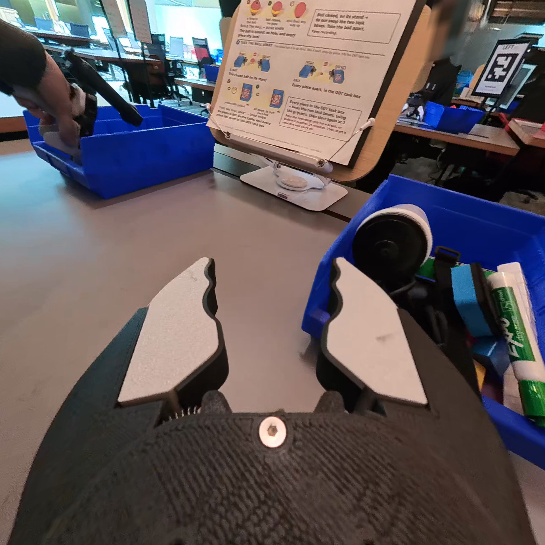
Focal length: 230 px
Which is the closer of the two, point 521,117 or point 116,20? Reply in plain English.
point 521,117
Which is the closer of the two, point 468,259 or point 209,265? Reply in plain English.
point 209,265
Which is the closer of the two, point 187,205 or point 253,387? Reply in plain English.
point 253,387
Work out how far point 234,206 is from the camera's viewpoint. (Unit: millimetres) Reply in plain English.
It's about 446mm away.
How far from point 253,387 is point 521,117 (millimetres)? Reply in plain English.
~2729mm
